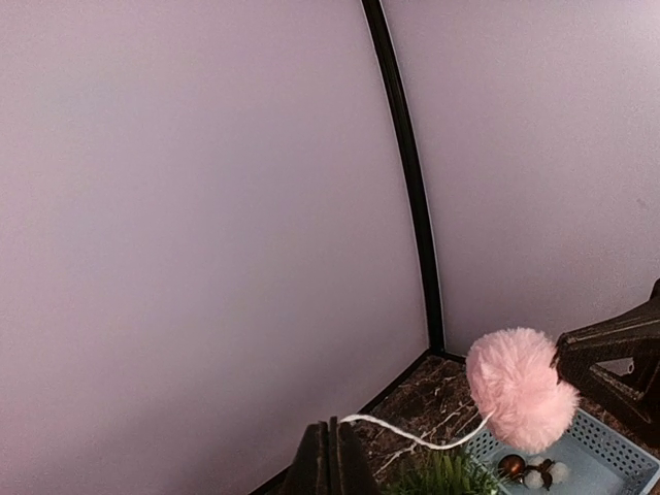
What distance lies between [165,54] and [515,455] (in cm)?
84.9

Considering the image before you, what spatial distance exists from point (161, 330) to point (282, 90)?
444 millimetres

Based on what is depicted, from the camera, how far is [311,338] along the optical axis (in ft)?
2.168

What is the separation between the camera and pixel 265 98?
0.557 metres

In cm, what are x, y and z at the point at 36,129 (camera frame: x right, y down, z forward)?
(-37.3, -15.7, 34.1)

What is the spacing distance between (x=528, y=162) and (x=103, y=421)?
33.82 inches

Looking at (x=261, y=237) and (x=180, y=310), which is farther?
(x=261, y=237)

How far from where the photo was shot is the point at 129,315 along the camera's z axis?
17.62 inches

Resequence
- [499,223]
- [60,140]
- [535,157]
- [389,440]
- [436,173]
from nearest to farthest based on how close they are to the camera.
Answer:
1. [60,140]
2. [535,157]
3. [389,440]
4. [499,223]
5. [436,173]

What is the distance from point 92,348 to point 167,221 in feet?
0.704

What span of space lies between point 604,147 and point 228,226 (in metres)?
0.656

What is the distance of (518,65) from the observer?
52.4 centimetres

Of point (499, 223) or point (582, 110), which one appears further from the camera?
point (499, 223)

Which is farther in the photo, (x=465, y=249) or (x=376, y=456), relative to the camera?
(x=465, y=249)

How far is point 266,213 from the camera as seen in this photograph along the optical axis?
58.0 cm

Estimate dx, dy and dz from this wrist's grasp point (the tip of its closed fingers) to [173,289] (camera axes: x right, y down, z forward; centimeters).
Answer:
(-21.9, 0.5, 39.6)

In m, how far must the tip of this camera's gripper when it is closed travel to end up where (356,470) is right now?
0.029

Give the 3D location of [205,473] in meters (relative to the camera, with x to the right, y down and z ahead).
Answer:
(-0.208, 0.405, 0.527)

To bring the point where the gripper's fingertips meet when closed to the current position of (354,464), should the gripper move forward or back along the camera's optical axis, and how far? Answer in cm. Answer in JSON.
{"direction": "back", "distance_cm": 2.5}

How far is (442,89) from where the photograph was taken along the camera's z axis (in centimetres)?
67.1

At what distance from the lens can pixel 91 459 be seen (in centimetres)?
39.9

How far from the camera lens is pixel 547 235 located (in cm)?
60.9

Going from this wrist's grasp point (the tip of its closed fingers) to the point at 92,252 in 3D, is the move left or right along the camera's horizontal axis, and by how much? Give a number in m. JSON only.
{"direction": "left", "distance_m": 0.311}

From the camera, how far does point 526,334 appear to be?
0.461 feet

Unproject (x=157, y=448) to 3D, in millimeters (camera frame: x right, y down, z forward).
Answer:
(-267, 324, 472)

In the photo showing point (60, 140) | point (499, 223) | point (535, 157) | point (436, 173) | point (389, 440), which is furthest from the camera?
point (436, 173)

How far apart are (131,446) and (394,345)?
618 millimetres
